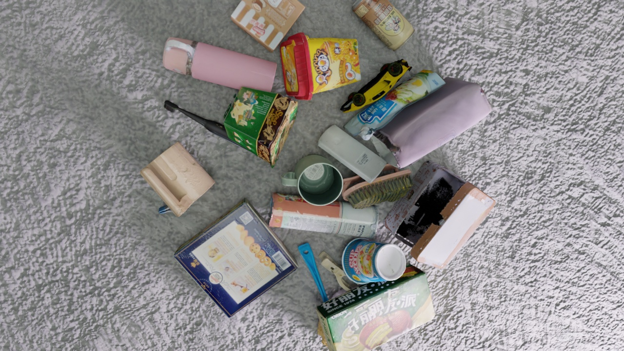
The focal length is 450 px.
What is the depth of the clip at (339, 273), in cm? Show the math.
Edges: (319, 253), (351, 289)
Actual size across the view ≈ 10.3 cm
Size in pixels = √((351 − 319)² + (289 − 253)²) = 48 px
Distance from the camera = focal length × actual size ÷ size in pixels = 450 × 10.3 ÷ 48 = 96.6 cm
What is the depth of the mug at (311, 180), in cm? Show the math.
Edges: (297, 162), (335, 200)
Actual size across the view ≈ 10.5 cm
Size in pixels = √((335 − 297)² + (200 − 162)²) = 54 px
Distance from the camera = focal length × actual size ÷ size in pixels = 450 × 10.5 ÷ 54 = 87.5 cm
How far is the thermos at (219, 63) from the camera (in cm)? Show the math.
Edges: (163, 50), (273, 81)
Actual size across the view ≈ 20.6 cm
Size in pixels = √((273 − 163)² + (81 − 50)²) = 114 px
Distance from the camera = focal length × actual size ÷ size in pixels = 450 × 20.6 ÷ 114 = 81.3 cm
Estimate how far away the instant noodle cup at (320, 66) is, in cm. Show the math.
Edges: (281, 66), (360, 66)
Actual size across the view ≈ 14.4 cm
Size in pixels = 360 − 281 = 79 px
Distance from the camera = focal length × actual size ÷ size in pixels = 450 × 14.4 ÷ 79 = 82.0 cm
